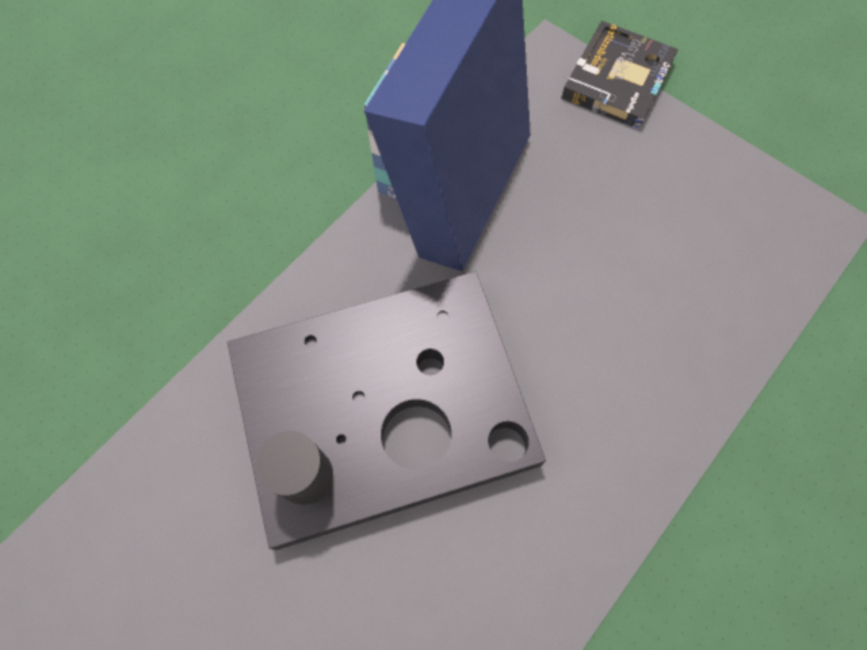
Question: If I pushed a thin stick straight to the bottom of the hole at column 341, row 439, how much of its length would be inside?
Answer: 11 millimeters

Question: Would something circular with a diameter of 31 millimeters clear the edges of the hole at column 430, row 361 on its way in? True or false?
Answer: false

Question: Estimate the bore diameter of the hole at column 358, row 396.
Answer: 9 millimeters

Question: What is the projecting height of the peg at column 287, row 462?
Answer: 53 millimeters

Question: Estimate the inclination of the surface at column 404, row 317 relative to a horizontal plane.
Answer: 0°

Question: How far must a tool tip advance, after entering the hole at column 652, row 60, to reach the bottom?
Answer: 5 millimeters

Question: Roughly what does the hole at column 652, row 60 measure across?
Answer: 13 millimeters

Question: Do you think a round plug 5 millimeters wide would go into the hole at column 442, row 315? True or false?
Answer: true

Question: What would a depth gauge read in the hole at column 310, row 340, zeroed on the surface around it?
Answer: 7 millimeters

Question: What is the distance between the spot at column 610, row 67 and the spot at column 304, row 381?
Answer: 373 millimeters

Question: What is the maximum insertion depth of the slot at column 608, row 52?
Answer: 4 millimeters

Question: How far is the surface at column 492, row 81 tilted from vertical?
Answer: 11°

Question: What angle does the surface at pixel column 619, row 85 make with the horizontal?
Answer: 1°

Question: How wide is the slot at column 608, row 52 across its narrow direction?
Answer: 27 millimeters

